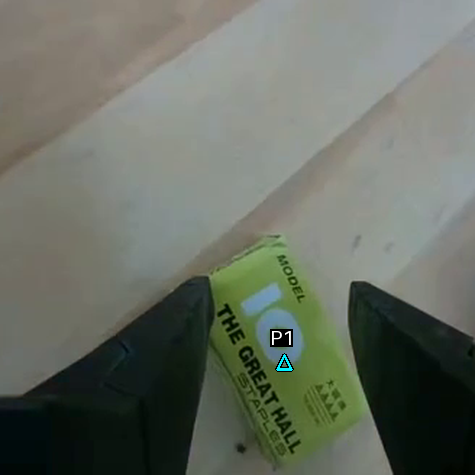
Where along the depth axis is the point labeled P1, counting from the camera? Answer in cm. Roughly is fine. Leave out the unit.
11
